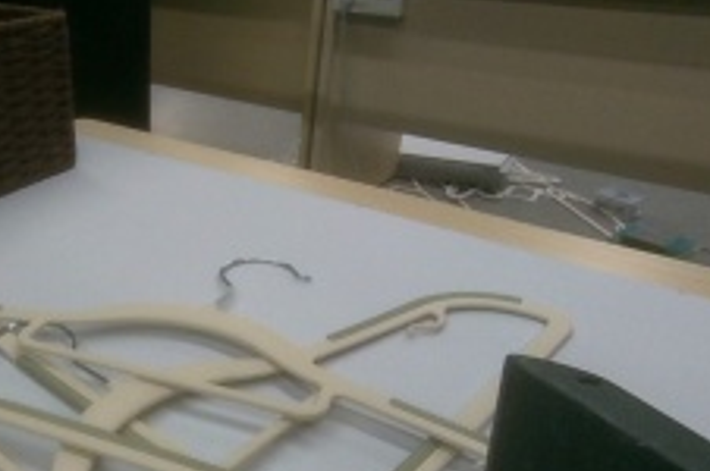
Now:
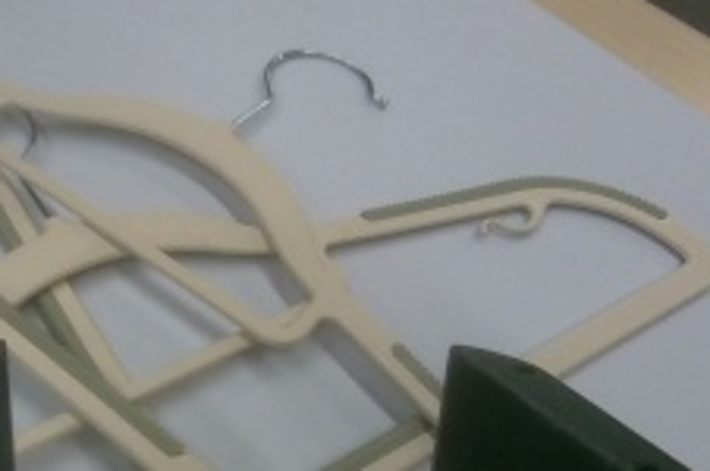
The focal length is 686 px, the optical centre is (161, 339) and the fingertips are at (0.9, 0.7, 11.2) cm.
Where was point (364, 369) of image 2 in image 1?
[374, 426]
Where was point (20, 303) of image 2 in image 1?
[115, 430]
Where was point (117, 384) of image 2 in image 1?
[206, 469]
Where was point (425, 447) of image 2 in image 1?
[446, 455]
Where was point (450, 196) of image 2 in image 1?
[380, 316]
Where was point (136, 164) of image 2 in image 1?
[153, 344]
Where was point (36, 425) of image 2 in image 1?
out of view
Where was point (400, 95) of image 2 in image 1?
[317, 272]
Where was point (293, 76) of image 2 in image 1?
[241, 274]
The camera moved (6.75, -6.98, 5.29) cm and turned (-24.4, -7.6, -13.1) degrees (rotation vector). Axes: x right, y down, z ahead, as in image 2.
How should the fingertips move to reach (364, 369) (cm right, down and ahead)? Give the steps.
Match in image 1: (374, 426)
Lens distortion: small
With the camera's turn undone = (374, 426) rotated by (24.4, 7.6, 13.1) degrees = (493, 188)
Disparity in y = 188 - 369 = -181 px
Pixels from centre = 188 - 339 = -151 px
Depth = (focal length × move down - pixels from centre × move ahead) / disparity = (686 × (-6.98) - (-151) × 5.29) / (-181) = (-4788.28 - (-798.79)) / (-181) = -3989.49 / (-181) = 22.0 cm
Right of the camera = (x - centre x) × depth / focal length = (364 - 161) × 22.0 / 686 = 6.5 cm
Down from the camera = (y - centre y) × depth / focal length = (369 - 339) × 22.0 / 686 = 1.0 cm
From the fingertips = (right, down, depth) - fingertips = (6.5, 1.0, 22.0) - (0.9, 0.7, 11.2) = (5.6, 0.3, 10.8) cm
Between the fingers? no
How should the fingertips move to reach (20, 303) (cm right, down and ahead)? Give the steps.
Match in image 1: (115, 430)
Lens distortion: small
With the camera's turn undone = (115, 430) rotated by (24.4, 7.6, 13.1) degrees = (221, 131)
Disparity in x = 221 - 20 = 201 px
Pixels from centre = 221 - 161 = 60 px
Depth = (focal length × move right - pixels from centre × move ahead) / disparity = (686 × 6.75 - 60 × 5.29) / 201 = (4630.5 - 317.4) / 201 = 4313.1 / 201 = 21.5 cm
Right of the camera = (x - centre x) × depth / focal length = (20 - 161) × 21.5 / 686 = -4.4 cm
Down from the camera = (y - centre y) × depth / focal length = (303 - 339) × 21.5 / 686 = -1.1 cm
From the fingertips = (right, down, depth) - fingertips = (-4.4, -1.1, 21.5) - (0.9, 0.7, 11.2) = (-5.3, -1.8, 10.3) cm
Between the fingers? no
